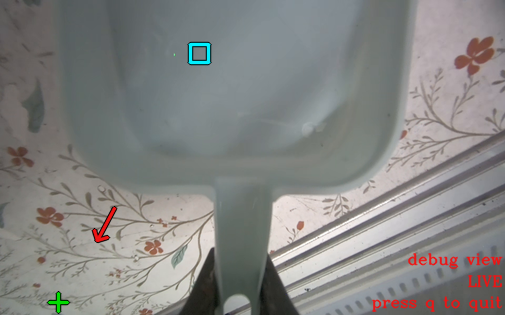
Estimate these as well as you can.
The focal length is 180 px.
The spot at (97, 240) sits 143 mm from the camera.
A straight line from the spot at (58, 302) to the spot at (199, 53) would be 260 mm long.
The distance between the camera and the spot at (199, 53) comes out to 85 mm.
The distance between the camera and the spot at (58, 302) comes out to 176 mm.
